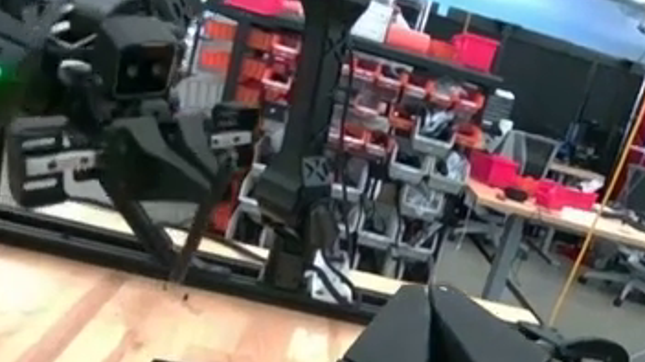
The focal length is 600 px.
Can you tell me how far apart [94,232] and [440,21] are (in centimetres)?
466.5

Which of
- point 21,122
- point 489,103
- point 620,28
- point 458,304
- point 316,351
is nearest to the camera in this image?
point 458,304

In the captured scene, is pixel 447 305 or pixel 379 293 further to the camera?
pixel 379 293

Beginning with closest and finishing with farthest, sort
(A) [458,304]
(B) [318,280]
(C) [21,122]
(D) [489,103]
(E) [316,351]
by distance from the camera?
(A) [458,304] < (C) [21,122] < (E) [316,351] < (B) [318,280] < (D) [489,103]

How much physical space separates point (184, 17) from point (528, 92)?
459.3cm

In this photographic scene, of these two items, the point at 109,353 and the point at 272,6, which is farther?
the point at 272,6

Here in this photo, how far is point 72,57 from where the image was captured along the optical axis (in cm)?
43.4

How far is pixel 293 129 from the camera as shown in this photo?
66.2 centimetres

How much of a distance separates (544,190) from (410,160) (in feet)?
1.989

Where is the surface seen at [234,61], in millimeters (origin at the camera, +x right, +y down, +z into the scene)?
(-382, -524, 2678)

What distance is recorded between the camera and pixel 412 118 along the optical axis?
7.772 feet

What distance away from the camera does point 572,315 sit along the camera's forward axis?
10.859ft

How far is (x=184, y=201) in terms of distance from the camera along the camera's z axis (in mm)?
392

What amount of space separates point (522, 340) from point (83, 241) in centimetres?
71.9

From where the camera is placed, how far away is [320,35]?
0.632 metres

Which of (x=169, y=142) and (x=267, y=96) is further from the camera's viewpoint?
(x=267, y=96)

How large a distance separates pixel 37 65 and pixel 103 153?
0.299 feet

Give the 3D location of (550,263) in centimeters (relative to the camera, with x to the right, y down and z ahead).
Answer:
(163.8, 59.4, 410.7)

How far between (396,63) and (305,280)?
1.757 m

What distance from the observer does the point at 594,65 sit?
464.9 cm

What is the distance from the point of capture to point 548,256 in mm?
4195

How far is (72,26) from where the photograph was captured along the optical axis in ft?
1.478

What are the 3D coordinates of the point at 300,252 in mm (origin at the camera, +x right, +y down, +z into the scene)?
(-24, 86, 703)
